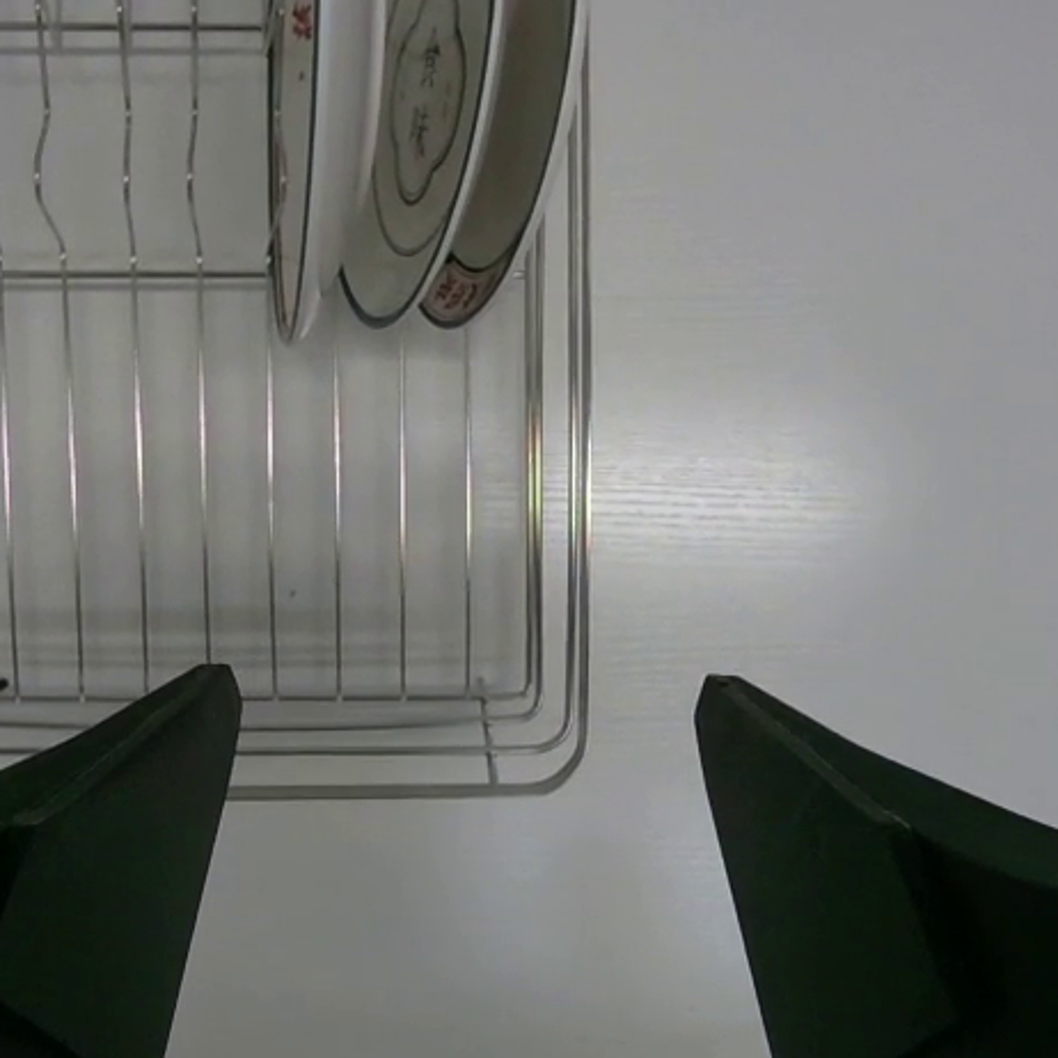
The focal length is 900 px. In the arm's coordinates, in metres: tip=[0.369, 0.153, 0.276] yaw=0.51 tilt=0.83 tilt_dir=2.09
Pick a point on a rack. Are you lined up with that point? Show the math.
Rack: pixel (65, 482)
Going straight down, the gripper lands at: (469, 592)
Error right in the image ~ -0.194 m
Error up in the image ~ 0.054 m
Image right, in the arm's axes = (cos(yaw), sin(yaw)) = (cos(0.51), sin(0.51)) = (0.873, 0.488)
Image up, in the arm's axes = (-sin(yaw), cos(yaw)) = (-0.488, 0.873)
Move = error right * image right + error up * image up = -0.194 * (0.873, 0.488) + 0.054 * (-0.488, 0.873) = (-0.196, -0.048) m
Goal = tip + move = (0.369, 0.153) + (-0.196, -0.048) = (0.173, 0.105) m
Distance to move = sqrt((-0.196)**2 + (-0.048)**2) = 0.202 m
Lined up (within 0.02 m)? 0.202 >= 0.02, so no
